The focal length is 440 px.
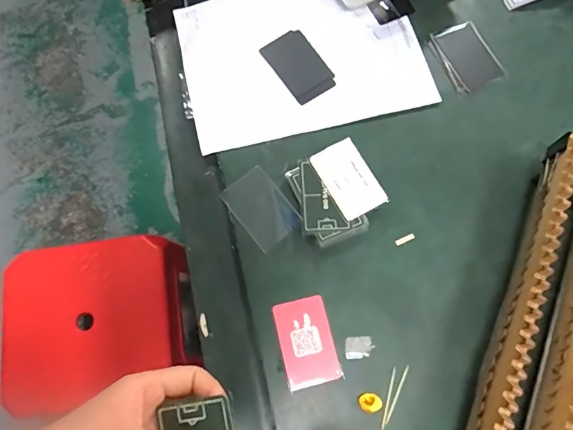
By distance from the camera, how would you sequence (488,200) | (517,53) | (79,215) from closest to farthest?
(488,200), (517,53), (79,215)

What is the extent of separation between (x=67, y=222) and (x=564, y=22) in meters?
1.24

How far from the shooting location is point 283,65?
545mm

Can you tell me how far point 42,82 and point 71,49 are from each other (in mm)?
152

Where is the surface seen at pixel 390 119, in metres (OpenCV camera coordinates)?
(0.122, -0.112, 0.515)

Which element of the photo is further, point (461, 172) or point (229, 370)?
point (461, 172)

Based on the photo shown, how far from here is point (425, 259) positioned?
0.48m

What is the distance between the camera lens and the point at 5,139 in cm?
138.6

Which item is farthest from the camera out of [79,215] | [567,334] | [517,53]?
[79,215]

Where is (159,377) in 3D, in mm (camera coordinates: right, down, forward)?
(-85, 108, 291)

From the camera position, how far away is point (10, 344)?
2.357 ft

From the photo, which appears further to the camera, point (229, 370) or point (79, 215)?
point (79, 215)

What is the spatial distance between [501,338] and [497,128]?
0.806ft

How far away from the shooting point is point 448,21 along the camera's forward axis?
0.57 m

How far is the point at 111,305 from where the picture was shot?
0.77 meters

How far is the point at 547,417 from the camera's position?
394mm

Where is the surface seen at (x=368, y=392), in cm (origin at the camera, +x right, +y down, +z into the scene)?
(8.1, 17.7, 43.5)

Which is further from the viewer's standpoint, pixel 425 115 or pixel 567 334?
pixel 425 115

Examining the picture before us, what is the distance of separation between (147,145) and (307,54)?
872 millimetres

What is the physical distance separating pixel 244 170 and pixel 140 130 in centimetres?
91.6

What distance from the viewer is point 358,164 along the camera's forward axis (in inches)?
19.21

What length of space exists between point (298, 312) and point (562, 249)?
0.980 feet

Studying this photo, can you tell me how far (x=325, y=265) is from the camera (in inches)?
18.66
